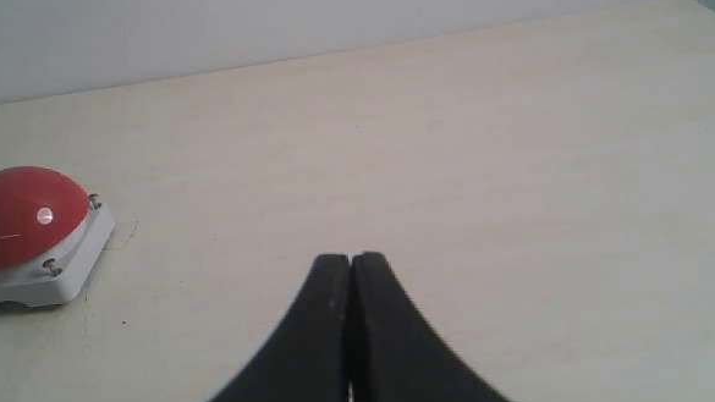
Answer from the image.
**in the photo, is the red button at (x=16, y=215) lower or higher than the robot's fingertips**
In the photo, the red button at (x=16, y=215) appears higher than the robot's fingertips.

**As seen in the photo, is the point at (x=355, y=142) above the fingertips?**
Yes.

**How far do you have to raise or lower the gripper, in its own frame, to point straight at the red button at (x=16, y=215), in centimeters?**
Shift 11.0 centimetres down.

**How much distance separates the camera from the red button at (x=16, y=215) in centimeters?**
Approximately 37.9 centimetres.

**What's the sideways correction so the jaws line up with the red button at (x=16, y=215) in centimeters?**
Close to 20.3 centimetres to the left.

